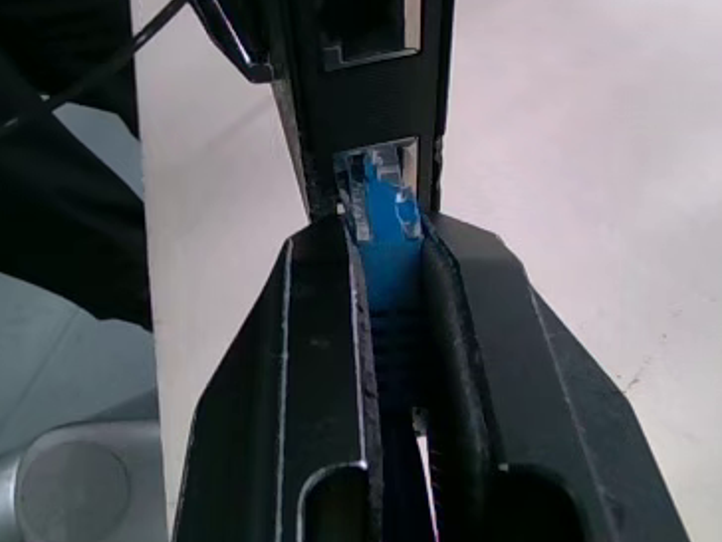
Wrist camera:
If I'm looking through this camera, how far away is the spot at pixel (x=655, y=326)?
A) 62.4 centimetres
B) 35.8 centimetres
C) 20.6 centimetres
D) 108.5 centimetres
C)

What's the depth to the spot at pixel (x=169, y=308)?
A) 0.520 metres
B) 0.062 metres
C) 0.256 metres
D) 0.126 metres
C)

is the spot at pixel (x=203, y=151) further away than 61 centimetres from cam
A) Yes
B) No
B)

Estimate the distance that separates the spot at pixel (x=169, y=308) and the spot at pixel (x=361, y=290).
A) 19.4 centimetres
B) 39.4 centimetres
A)

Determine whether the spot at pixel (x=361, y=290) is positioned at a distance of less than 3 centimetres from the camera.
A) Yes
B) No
B)

